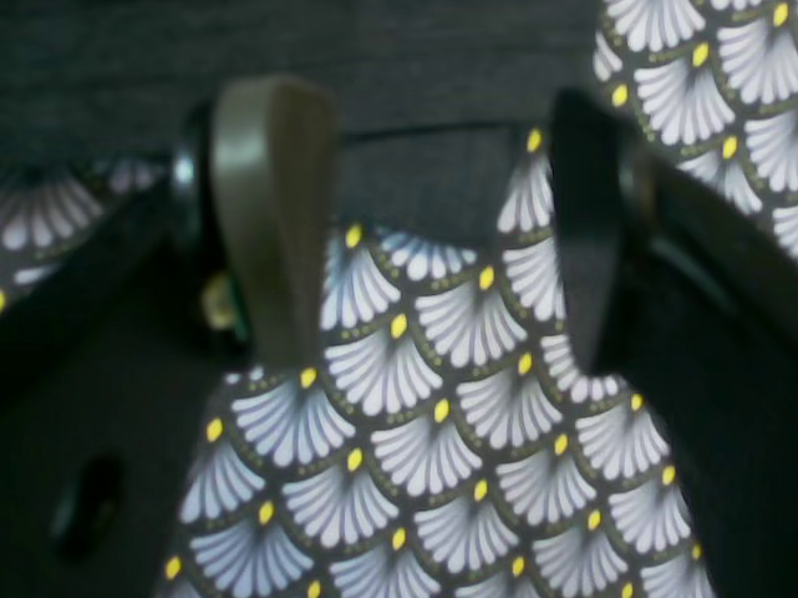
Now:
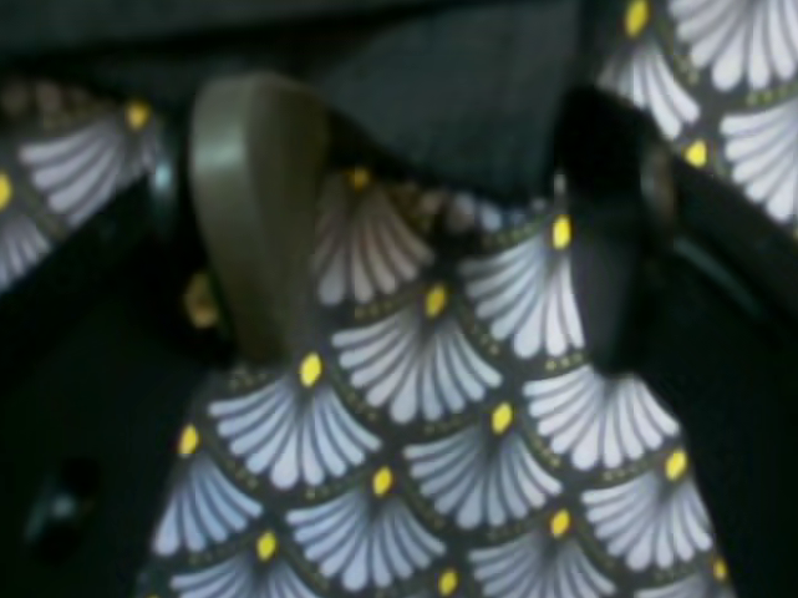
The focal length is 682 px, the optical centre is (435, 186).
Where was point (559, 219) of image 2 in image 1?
[486, 269]
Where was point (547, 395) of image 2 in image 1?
[472, 393]
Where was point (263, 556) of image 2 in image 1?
[262, 521]
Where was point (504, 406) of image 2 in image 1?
[443, 402]
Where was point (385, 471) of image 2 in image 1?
[357, 452]
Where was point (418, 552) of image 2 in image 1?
[378, 516]
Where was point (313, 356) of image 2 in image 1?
[310, 366]
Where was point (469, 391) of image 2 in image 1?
[419, 391]
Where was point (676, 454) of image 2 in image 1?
[560, 437]
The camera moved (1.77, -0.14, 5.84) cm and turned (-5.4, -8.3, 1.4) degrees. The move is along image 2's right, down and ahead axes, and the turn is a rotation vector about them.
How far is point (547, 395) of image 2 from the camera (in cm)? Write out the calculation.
Same point in image 1: (472, 393)
Lens distortion: small
Without the rotation = (472, 393) rotated by (5.4, 8.3, -1.4) degrees = (575, 326)
Parallax in y = 326 - 395 = -69 px
Pixels from centre = 326 - 186 = 140 px
Depth = (focal length * move down - pixels from centre * move ahead) / parallax = (682 * (-0.14) - 140 * 5.84) / (-69) = (-95.48 - 817.6) / (-69) = -913.08 / (-69) = 13.2 cm
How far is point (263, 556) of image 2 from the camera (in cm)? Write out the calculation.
Same point in image 1: (262, 521)
Lens distortion: small
Without the rotation = (262, 521) rotated by (5.4, 8.3, -1.4) degrees = (376, 440)
Parallax in y = 440 - 556 = -116 px
Pixels from centre = 440 - 186 = 254 px
Depth = (focal length * move down - pixels from centre * move ahead) / parallax = (682 * (-0.14) - 254 * 5.84) / (-116) = (-95.48 - 1483.36) / (-116) = -1578.84 / (-116) = 13.6 cm
